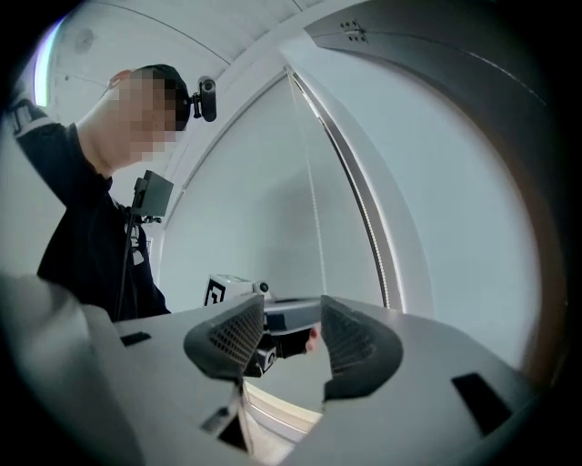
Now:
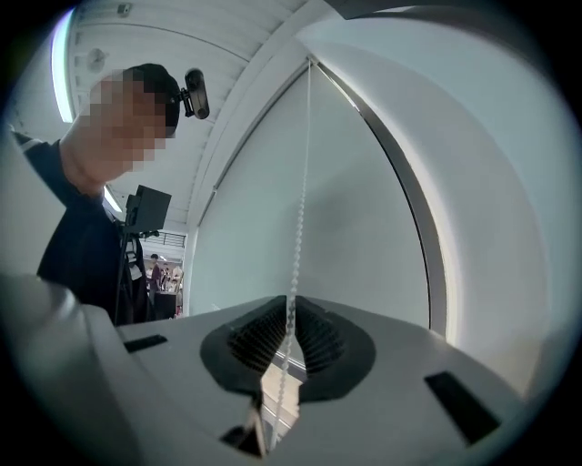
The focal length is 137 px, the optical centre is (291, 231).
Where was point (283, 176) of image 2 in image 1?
[255, 174]
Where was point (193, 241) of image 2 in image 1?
[157, 242]
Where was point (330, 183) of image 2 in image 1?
[295, 181]
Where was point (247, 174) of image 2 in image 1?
[220, 172]
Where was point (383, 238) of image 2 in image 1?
[335, 223]
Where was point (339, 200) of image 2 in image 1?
[302, 195]
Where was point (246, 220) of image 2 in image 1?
[217, 216]
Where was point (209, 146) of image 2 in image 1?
[182, 142]
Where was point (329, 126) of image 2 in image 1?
[298, 133]
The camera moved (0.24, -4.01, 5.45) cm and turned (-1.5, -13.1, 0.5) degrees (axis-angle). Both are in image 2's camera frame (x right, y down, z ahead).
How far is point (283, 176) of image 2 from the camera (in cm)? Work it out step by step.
Same point in image 1: (255, 174)
Lens distortion: small
Without the rotation = (255, 174) rotated by (1.5, 13.1, -0.5) degrees = (286, 172)
Parallax in y = 172 - 176 = -4 px, too small to triangulate
Depth by eye ≈ 50.5 cm
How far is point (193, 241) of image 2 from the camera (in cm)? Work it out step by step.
Same point in image 1: (157, 242)
Lens distortion: too large to triangulate
Depth by eye ≈ 268.9 cm
